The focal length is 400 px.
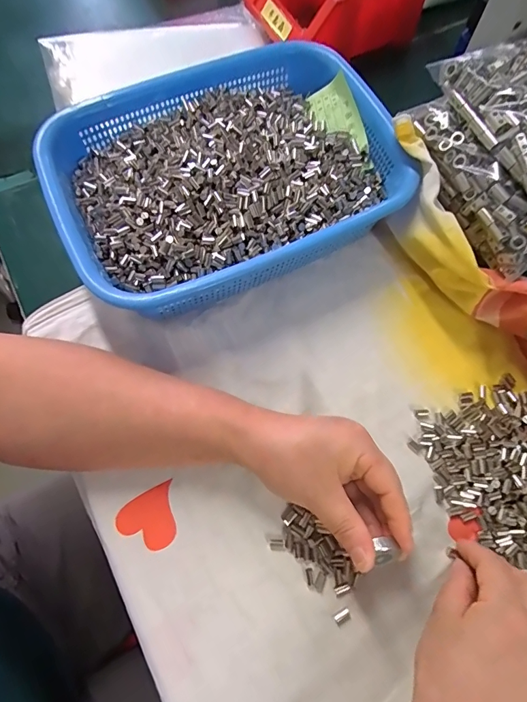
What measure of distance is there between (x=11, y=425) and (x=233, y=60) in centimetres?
36.4

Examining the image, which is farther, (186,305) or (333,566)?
(186,305)

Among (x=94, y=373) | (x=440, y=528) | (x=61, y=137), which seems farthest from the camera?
(x=61, y=137)

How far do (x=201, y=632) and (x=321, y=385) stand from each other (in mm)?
198

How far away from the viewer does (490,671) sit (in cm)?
20.9

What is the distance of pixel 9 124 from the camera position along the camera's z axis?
42.3 centimetres

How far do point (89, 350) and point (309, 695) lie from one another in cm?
27.7

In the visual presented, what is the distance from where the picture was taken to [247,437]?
0.837 feet

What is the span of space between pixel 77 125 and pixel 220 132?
0.403 feet

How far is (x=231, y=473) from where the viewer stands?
308 mm

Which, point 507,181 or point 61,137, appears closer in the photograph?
point 507,181

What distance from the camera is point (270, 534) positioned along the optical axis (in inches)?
11.59

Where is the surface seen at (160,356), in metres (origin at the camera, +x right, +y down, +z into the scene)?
(-0.087, 0.005, 0.332)

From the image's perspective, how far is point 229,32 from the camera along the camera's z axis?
46.3cm

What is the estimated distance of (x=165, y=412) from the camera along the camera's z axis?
0.259m

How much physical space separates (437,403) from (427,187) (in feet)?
0.568

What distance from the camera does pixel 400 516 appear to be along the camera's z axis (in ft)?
0.814

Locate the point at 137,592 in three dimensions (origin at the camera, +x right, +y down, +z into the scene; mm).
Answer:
(-89, 171, 280)

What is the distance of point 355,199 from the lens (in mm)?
346

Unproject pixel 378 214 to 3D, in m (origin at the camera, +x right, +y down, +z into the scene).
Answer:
(0.092, -0.109, 0.316)

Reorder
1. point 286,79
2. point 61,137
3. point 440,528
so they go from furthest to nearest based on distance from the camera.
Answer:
point 286,79
point 61,137
point 440,528

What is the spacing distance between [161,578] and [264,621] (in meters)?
0.079

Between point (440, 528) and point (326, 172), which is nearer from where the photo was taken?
point (440, 528)
